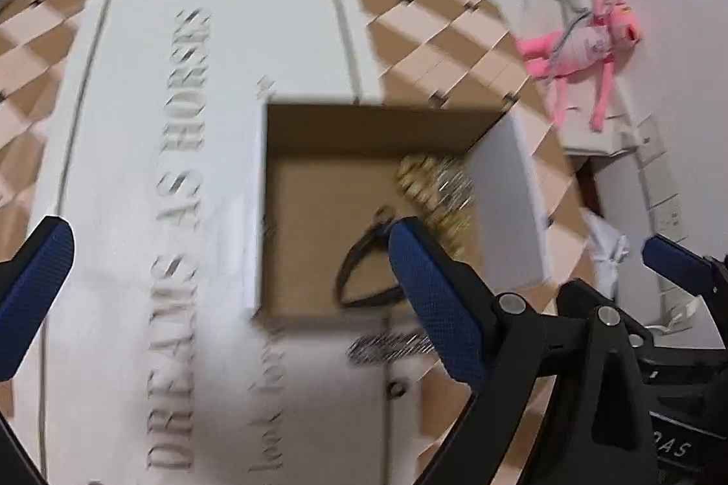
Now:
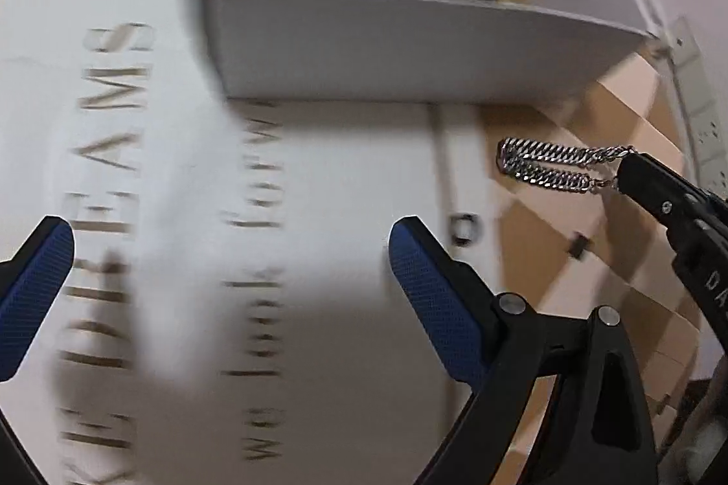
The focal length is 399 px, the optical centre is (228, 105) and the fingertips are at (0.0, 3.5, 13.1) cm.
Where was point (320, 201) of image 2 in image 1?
[307, 376]
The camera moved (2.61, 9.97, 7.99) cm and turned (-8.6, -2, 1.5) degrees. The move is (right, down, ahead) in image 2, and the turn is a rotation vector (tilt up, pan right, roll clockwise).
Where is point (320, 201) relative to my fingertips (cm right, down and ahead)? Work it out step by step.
Match in image 1: (307, 376)
Lens distortion: too large to triangulate
Estimated depth ≈ 14.5 cm
Right of the camera ≈ 3.5 cm
Down from the camera ≈ 3.7 cm
Offset = (right, down, depth) − fingertips = (3.5, 3.7, 14.5) − (0.0, 3.5, 13.1) = (3.5, 0.2, 1.4) cm
Between the fingers? maybe
